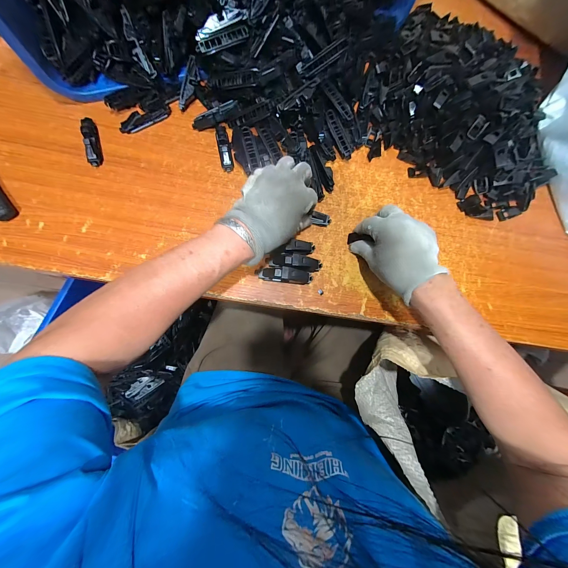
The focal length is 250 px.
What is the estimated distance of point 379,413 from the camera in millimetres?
375

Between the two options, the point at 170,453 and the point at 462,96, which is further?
the point at 462,96

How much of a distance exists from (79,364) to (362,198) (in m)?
0.41

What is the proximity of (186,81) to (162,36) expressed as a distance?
5.9 cm

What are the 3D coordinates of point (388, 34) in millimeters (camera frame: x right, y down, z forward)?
(186, -441, 436)

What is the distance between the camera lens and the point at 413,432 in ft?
1.75

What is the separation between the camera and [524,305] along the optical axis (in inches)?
15.54

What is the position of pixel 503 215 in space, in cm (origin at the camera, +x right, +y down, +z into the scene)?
(37.1, -11.5, 41.5)

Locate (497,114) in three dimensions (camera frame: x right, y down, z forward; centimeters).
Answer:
(32.3, -25.7, 37.3)

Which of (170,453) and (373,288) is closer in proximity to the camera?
(170,453)

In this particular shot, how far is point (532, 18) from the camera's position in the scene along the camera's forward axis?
0.46 meters

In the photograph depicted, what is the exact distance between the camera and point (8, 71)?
1.293 ft

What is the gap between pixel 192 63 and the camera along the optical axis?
15.06 inches

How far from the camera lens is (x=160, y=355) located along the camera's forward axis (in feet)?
2.20

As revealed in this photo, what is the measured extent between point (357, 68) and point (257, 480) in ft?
1.92

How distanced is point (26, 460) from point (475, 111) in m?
0.64

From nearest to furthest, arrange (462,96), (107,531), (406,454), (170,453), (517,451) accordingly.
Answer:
(107,531) → (170,453) → (517,451) → (406,454) → (462,96)

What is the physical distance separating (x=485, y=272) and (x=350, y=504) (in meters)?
0.39

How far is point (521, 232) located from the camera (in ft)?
1.38

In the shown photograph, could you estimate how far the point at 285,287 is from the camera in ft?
1.19

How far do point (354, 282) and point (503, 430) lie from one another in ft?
0.76

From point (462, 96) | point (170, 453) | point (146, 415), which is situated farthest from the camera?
point (146, 415)
